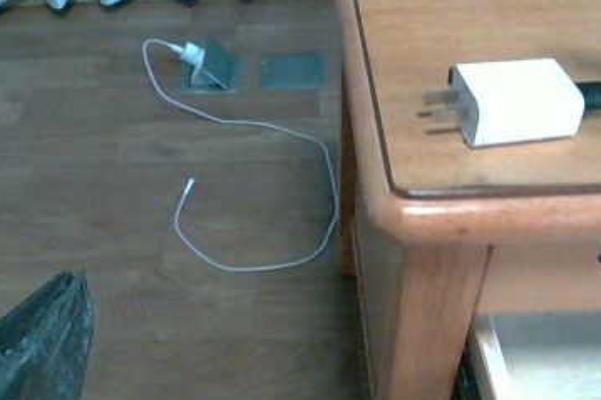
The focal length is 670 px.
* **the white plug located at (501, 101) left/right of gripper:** right
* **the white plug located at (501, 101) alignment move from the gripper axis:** right by 8.0cm, down by 5.0cm
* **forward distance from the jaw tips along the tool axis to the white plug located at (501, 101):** 17.7cm
